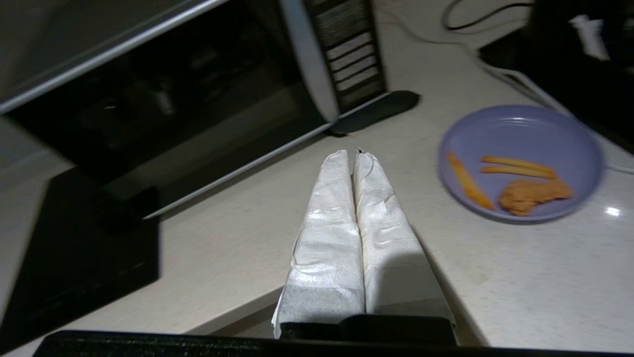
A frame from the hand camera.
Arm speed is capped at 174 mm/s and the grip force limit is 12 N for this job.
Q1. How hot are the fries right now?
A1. I can't tell the temperature of the fries from a photo.

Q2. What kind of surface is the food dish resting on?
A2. It is resting on a light-coloured kitchen countertop.

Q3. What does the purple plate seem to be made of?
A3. Plastic or glazed ceramic

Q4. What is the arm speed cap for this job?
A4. The arm speed is capped at 174 mm/s.

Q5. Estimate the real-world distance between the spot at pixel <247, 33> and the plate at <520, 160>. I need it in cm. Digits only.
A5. 39.6

